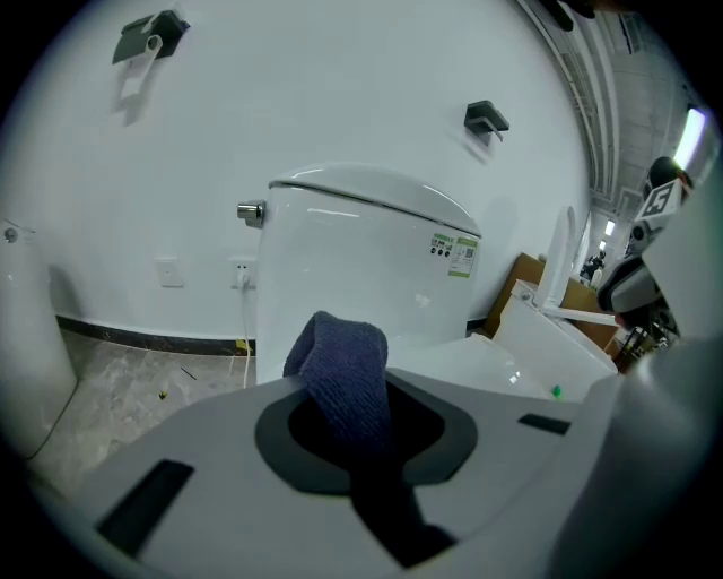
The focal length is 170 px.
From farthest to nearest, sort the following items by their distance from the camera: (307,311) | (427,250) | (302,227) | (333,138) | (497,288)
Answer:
(497,288) → (333,138) → (427,250) → (307,311) → (302,227)

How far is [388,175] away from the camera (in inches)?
7.70

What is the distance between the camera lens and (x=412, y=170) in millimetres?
471

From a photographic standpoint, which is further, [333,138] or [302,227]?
[333,138]

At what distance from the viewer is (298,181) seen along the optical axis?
0.155 m

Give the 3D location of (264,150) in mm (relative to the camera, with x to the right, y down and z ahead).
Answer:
(-236, -333, 321)

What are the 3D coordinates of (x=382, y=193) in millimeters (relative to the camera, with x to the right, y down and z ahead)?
(27, -116, 199)

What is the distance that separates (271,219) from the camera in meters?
0.159

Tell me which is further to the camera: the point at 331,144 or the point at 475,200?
the point at 475,200

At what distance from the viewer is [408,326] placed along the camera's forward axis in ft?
0.925

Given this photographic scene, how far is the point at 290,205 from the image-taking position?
0.159m

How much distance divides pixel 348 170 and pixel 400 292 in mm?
182

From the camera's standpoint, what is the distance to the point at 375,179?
0.190m

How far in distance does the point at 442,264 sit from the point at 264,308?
27.7cm

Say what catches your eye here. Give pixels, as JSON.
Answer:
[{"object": "cloth", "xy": [346, 372]}]

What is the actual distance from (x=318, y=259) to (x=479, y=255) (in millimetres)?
303

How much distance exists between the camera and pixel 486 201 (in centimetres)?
63.1

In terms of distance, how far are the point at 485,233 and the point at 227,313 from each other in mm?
1152
